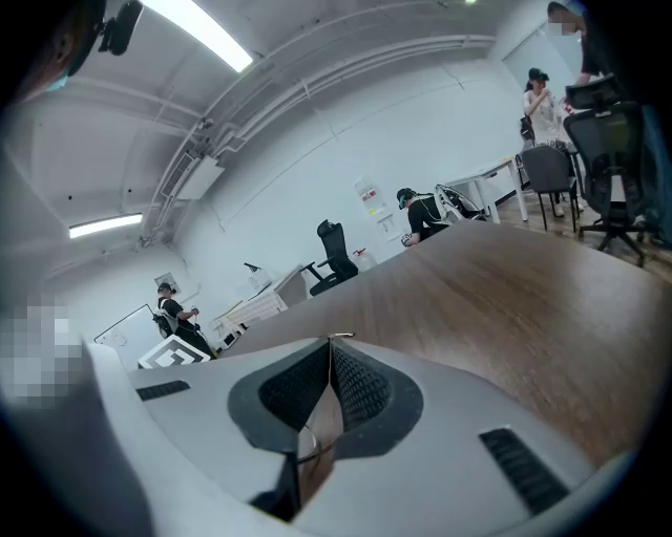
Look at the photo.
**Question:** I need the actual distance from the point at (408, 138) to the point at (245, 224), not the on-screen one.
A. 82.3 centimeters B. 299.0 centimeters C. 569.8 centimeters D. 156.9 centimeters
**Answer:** B

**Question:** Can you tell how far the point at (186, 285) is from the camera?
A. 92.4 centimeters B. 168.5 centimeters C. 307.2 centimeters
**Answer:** C

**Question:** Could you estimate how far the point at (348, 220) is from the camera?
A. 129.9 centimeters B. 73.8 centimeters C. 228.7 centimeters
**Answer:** C

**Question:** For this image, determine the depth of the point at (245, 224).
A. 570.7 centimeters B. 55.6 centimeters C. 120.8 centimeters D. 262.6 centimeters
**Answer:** D

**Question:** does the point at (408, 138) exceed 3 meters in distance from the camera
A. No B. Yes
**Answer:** A

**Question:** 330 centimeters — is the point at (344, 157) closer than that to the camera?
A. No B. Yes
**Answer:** B

